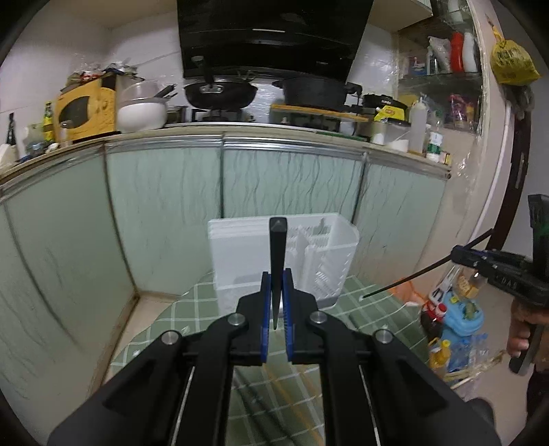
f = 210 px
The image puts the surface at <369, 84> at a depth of 95.7 centimeters.
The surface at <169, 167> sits 59.0 centimeters from the camera.
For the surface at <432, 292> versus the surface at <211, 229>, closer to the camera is the surface at <211, 229>.
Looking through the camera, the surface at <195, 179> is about 61.7 centimeters away.
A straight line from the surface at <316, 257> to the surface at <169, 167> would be 53.4 centimeters long.
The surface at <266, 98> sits 100.8 centimeters from the camera.
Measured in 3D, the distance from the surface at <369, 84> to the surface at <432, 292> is 117.5 centimeters.
